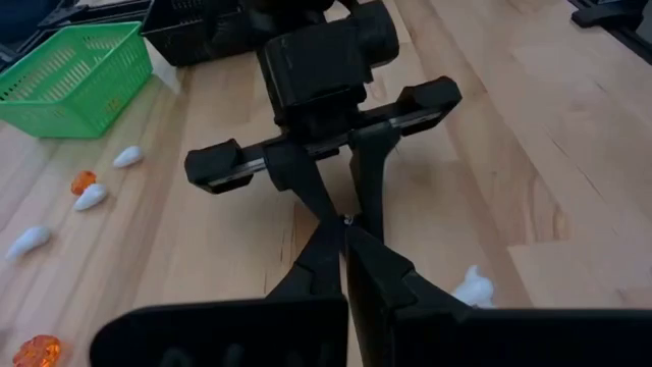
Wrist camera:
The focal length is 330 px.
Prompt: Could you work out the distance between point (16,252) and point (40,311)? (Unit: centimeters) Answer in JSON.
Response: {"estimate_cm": 6.6}

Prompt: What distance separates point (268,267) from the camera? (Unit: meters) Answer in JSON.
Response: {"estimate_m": 0.226}

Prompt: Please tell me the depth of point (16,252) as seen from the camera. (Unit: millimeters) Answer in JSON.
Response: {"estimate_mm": 261}

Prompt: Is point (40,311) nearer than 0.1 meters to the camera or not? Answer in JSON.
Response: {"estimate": false}

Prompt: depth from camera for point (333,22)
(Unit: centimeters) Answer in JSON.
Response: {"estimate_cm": 16.4}

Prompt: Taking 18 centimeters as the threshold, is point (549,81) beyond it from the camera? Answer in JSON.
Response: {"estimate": true}

